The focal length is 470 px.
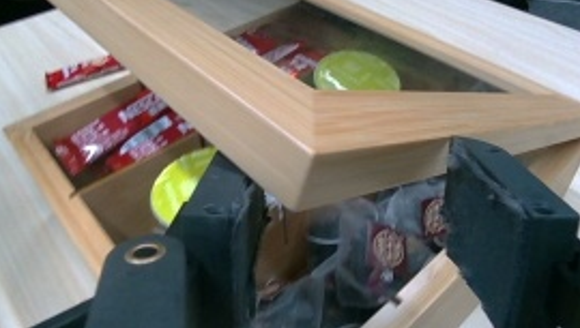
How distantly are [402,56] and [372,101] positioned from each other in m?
0.198

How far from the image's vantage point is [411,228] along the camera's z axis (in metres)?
0.218

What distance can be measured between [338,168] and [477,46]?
1.375 feet

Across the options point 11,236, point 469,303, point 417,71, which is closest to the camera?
point 469,303

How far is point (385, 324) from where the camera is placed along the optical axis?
0.556 ft

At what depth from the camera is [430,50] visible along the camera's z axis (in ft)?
0.966

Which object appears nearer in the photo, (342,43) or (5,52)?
(342,43)

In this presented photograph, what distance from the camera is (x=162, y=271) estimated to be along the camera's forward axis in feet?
0.214

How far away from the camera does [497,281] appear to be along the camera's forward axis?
0.252 feet

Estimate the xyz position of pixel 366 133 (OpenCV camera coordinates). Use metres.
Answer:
(0.015, -0.006, 0.089)

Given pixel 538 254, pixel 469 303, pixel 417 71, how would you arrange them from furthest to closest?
1. pixel 417 71
2. pixel 469 303
3. pixel 538 254

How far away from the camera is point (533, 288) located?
0.071 meters

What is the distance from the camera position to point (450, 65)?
0.282 m

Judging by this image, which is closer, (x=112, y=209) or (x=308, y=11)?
(x=112, y=209)

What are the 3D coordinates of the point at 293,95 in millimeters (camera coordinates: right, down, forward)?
(1, -14, 96)

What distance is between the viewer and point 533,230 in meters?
0.069

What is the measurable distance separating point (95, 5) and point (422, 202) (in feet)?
0.540

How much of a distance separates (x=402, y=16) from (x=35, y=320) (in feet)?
1.393

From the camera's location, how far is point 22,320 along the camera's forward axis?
10.42 inches

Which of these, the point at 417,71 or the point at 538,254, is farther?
the point at 417,71

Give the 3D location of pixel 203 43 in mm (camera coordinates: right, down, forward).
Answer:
(-22, -30, 117)

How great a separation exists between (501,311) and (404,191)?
16.1cm

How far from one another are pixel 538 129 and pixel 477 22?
349 millimetres
